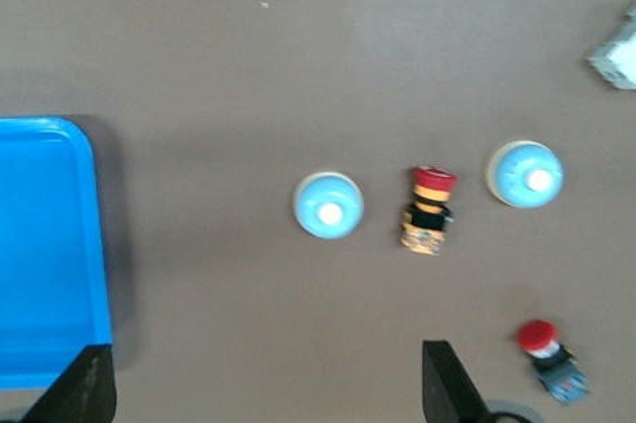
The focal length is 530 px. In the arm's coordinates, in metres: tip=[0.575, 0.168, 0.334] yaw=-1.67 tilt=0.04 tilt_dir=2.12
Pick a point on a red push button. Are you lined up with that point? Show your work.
Red push button: pixel (546, 356)
Spot straight below the gripper: (299, 173)
Offset right in the image ≈ 0.237 m
Offset up in the image ≈ -0.176 m
Image right, in the arm's axes = (cos(yaw), sin(yaw)) = (cos(-1.67), sin(-1.67)) = (-0.099, -0.995)
Image up, in the arm's axes = (-sin(yaw), cos(yaw)) = (0.995, -0.099)
Move = offset right × image right + offset up × image up = 0.237 × (-0.099, -0.995) + (-0.176) × (0.995, -0.099) = (-0.199, -0.218) m
Goal = tip + move = (0.575, 0.168) + (-0.199, -0.218) = (0.376, -0.050) m
Distance to move = √((-0.199)² + (-0.218)²) = 0.295 m
Lined up (within 0.02 m)? 0.295 ≥ 0.02, so no
